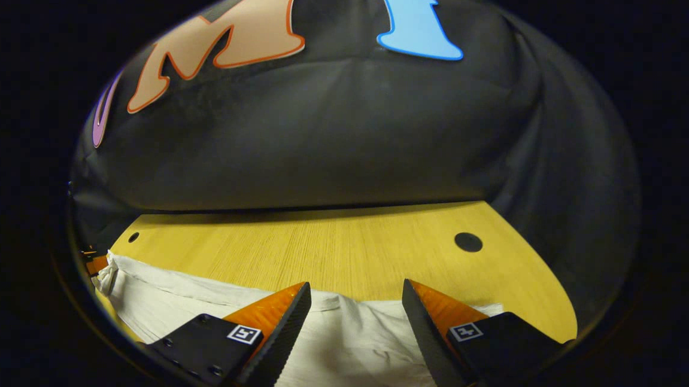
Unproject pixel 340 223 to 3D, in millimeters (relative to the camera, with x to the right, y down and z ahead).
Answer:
(-8, 59, 332)

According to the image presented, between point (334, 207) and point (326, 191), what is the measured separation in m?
0.065

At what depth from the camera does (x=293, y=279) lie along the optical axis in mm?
220

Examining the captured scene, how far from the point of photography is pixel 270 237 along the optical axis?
0.298 metres

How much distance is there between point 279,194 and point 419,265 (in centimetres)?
25.0

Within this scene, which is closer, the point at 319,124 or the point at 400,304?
the point at 400,304

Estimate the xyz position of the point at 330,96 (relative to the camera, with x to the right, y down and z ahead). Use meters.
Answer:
(-0.021, -0.152, 0.234)

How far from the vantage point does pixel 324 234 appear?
1.002ft

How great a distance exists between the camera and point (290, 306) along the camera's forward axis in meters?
0.097

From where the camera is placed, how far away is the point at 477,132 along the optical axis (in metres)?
0.279

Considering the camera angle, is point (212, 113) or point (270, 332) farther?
point (212, 113)

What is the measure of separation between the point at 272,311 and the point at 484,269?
28.6cm

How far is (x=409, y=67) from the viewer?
0.216 metres

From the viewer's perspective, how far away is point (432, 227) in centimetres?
31.1

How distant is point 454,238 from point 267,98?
38.4 cm

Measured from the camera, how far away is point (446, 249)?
258mm

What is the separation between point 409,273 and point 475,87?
367mm

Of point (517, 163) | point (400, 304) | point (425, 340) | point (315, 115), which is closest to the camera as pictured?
point (425, 340)

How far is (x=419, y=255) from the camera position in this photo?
0.834ft

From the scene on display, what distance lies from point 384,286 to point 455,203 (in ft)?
0.940

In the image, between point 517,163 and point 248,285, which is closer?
point 248,285

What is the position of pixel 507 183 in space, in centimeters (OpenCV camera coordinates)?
(42.0, -3.9, 36.3)

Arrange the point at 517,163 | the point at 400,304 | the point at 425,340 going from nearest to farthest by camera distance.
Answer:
the point at 425,340 → the point at 400,304 → the point at 517,163
